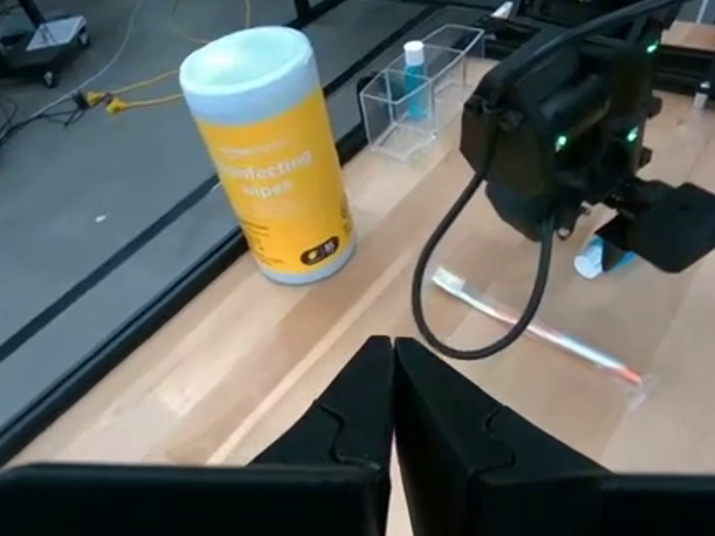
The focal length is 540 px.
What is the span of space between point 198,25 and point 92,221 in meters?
1.79

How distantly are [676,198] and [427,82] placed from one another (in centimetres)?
33.4

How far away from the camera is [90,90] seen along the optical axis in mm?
2923

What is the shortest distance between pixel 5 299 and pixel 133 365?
1.73 metres

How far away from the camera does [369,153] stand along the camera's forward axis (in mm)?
667

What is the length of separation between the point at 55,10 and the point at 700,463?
15.940 ft

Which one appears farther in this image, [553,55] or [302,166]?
[302,166]

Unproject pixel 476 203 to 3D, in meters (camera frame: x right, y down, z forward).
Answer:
(0.125, -0.068, 0.573)

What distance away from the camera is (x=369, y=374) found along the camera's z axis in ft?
0.28

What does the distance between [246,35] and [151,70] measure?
2.89m

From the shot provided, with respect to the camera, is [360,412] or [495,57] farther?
[495,57]

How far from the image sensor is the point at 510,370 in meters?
0.43

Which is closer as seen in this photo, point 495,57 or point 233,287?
point 233,287

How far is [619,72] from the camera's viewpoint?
11.70 inches

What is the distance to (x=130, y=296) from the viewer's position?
178.4 cm

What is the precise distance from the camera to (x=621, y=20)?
0.27 metres

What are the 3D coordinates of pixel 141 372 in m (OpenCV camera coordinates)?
(-0.200, 0.097, 0.489)

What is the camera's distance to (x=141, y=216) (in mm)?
2073

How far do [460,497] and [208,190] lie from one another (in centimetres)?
217.0

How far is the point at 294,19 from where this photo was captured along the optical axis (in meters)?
3.09

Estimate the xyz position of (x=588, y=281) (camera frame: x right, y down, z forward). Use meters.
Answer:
(0.203, 0.012, 0.481)

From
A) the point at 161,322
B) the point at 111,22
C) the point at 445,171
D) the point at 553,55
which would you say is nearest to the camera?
the point at 553,55

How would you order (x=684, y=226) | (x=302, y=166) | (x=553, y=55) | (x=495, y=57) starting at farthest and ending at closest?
(x=495, y=57) → (x=302, y=166) → (x=684, y=226) → (x=553, y=55)
